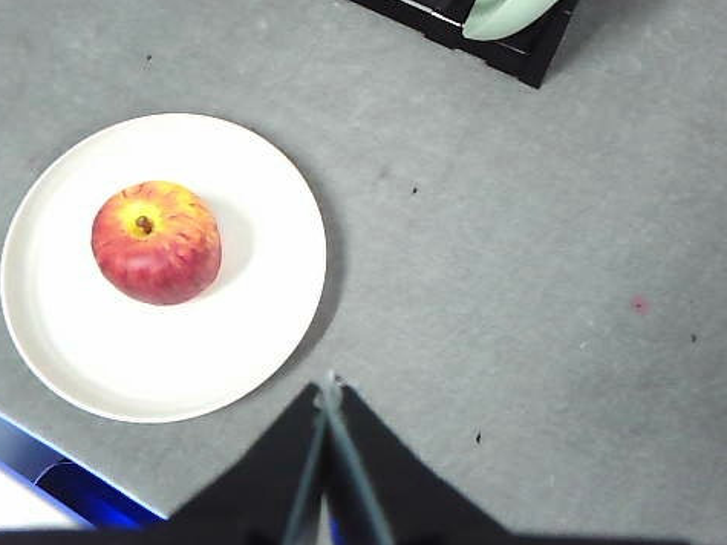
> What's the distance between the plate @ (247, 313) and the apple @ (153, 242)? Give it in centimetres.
8.0 cm.
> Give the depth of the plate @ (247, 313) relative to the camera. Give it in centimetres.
43.1 cm.
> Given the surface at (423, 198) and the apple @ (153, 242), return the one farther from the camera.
The surface at (423, 198).
